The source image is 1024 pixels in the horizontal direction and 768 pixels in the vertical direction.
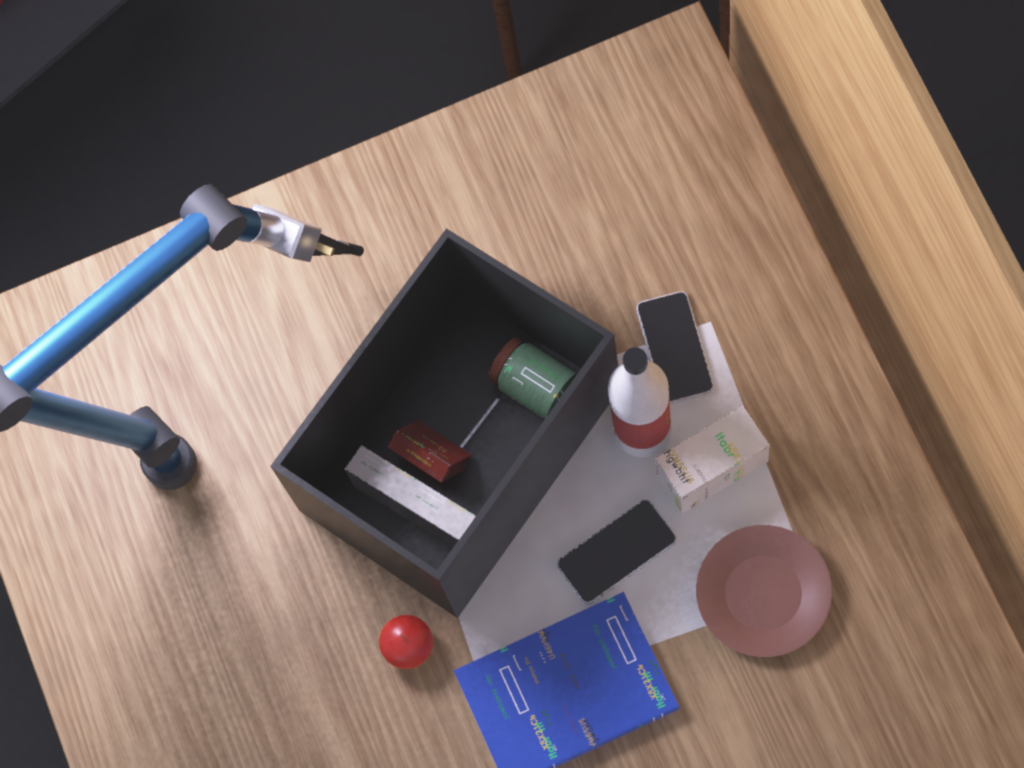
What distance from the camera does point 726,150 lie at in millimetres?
3314

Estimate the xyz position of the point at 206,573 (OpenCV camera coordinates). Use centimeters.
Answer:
(-40.5, 25.1, 319.1)

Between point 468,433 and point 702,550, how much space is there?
0.350 m

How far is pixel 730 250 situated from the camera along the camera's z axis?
326.9cm

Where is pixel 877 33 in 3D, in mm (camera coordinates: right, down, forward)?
(413, -396, 2721)

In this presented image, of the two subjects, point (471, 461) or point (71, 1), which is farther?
point (71, 1)

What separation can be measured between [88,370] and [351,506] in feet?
1.375

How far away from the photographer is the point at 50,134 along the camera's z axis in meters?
4.401

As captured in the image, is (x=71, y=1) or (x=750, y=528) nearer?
(x=750, y=528)

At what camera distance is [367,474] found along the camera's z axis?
3.120m

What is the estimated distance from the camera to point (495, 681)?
10.148ft

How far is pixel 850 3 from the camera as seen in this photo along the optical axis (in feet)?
9.134

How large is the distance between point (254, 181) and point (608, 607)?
1511mm

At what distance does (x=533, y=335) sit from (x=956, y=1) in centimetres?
147.7

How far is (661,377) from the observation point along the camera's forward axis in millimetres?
3009

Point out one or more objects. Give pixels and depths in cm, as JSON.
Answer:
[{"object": "bottle", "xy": [640, 405], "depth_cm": 299.7}, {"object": "box", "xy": [429, 450], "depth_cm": 314.5}]

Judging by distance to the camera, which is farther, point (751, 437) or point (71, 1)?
point (71, 1)

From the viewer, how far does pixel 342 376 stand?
9.928 ft
